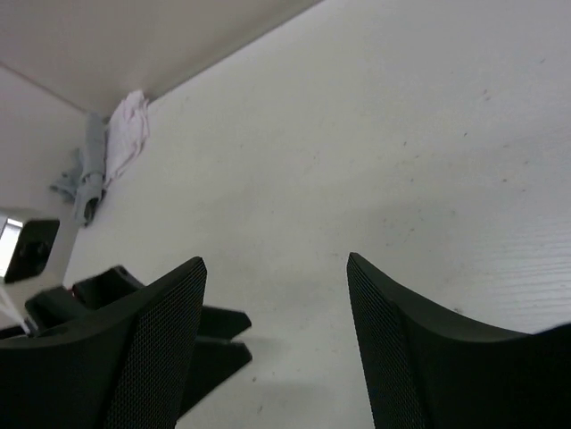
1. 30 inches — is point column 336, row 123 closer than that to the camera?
Yes
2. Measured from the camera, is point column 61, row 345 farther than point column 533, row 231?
No
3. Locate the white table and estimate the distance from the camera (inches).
column 375, row 152, 14 inches
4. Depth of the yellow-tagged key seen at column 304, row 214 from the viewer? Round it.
Yellow-tagged key not visible
